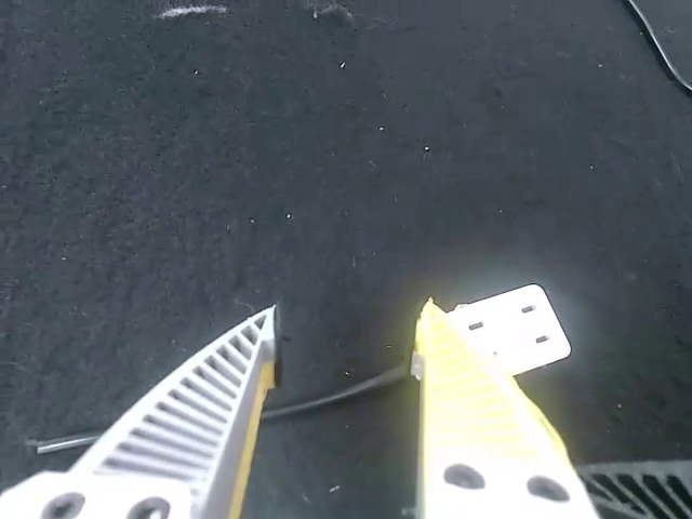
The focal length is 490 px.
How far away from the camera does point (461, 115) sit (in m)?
0.246

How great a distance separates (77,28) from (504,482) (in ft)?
0.868

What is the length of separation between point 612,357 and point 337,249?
0.120 meters

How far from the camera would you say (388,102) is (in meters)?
0.244

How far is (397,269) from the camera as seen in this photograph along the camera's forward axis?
0.207m

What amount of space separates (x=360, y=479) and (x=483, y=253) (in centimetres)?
10.5

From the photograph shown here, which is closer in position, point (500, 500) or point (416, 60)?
point (500, 500)

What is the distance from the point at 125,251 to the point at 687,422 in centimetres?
23.1

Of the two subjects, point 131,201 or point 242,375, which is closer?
point 242,375

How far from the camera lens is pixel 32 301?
183 millimetres

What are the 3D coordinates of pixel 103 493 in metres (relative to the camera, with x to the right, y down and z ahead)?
(-0.032, 0.033, 0.068)

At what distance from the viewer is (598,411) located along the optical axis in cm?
19.1

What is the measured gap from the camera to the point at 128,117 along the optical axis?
0.221 meters

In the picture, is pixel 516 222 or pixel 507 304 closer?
pixel 507 304

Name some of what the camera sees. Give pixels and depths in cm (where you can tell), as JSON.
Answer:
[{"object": "white outlet block", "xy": [508, 325], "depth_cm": 18.3}, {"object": "black cord", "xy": [325, 403]}]

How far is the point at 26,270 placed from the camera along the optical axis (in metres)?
0.187

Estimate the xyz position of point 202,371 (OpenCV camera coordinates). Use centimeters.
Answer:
(-2.6, 2.4, 9.8)

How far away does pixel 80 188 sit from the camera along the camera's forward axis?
0.667ft
